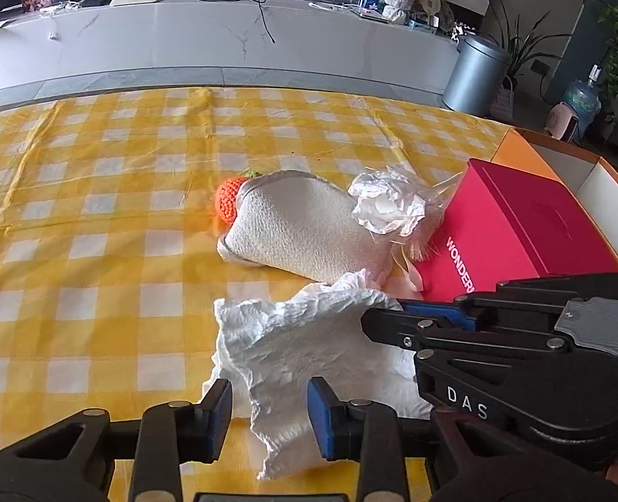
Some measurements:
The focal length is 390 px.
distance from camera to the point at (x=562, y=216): 24.4 centimetres
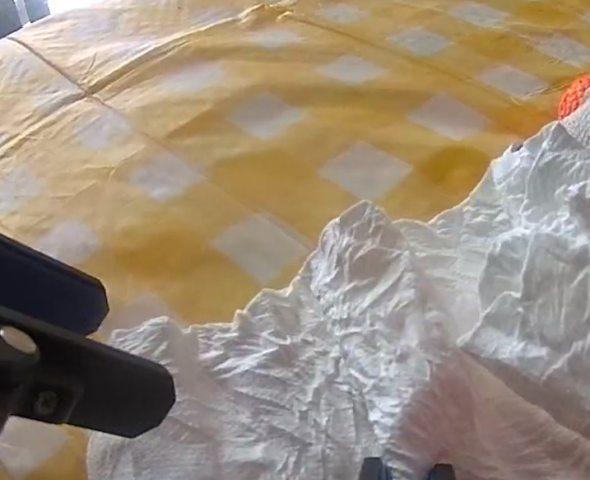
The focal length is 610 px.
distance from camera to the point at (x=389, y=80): 30.2 centimetres
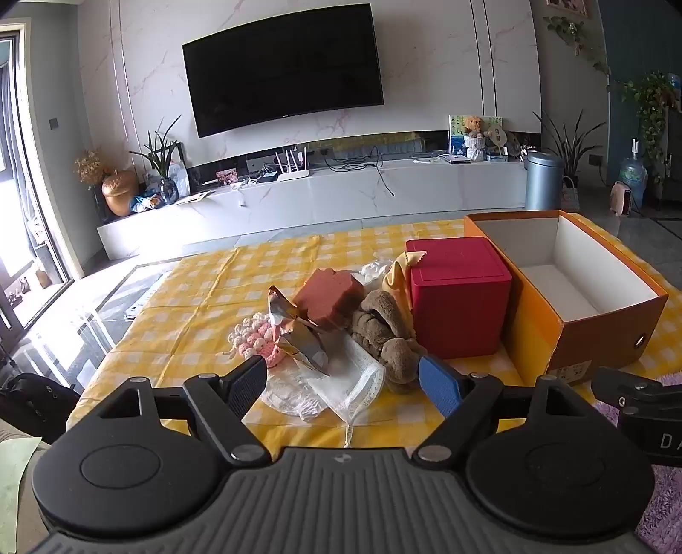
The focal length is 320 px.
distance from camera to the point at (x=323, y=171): 184.8 centimetres
